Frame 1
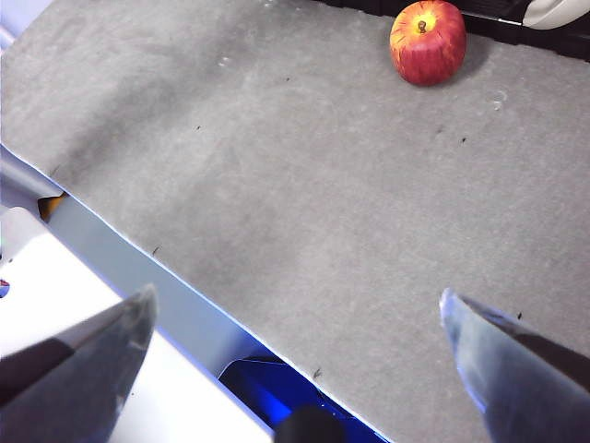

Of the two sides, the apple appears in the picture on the right.
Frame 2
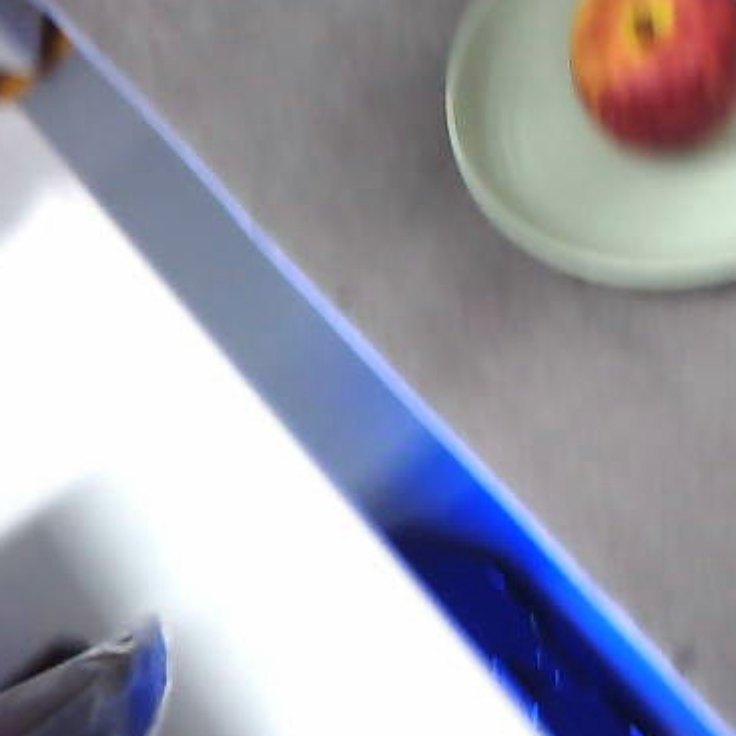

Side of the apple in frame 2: right.
